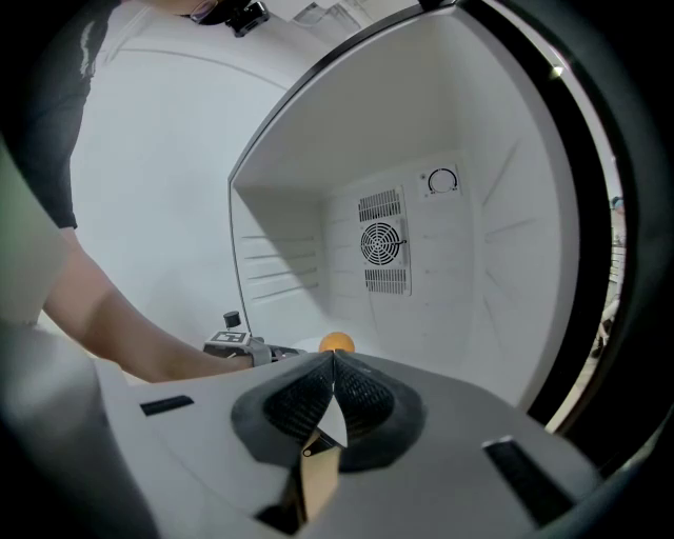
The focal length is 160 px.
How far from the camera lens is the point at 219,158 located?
1.455 feet

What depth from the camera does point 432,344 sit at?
0.810 ft

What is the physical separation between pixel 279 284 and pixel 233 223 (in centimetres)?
14.9

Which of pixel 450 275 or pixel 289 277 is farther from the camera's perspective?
pixel 289 277

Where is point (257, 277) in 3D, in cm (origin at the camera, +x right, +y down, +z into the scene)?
(-15.2, 1.3, 28.5)

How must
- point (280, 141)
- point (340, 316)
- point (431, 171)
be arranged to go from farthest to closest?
point (340, 316) → point (431, 171) → point (280, 141)

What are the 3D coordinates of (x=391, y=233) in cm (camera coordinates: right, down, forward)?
(9.6, -6.6, 26.8)

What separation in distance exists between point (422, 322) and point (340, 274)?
7.84 inches

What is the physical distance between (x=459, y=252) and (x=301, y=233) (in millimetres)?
303

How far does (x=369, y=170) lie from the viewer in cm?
25.0

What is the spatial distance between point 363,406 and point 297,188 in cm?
33.9

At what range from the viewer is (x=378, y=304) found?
31.1 cm

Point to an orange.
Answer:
(338,342)

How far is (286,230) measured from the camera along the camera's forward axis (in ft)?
1.05

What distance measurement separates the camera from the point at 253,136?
6.34 inches

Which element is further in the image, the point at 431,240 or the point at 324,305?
the point at 324,305

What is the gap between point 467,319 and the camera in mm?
203

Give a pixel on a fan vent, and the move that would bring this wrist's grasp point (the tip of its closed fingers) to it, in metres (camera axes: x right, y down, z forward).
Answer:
(382, 242), offset (0.091, -0.104, 0.176)

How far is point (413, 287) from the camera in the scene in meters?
0.26
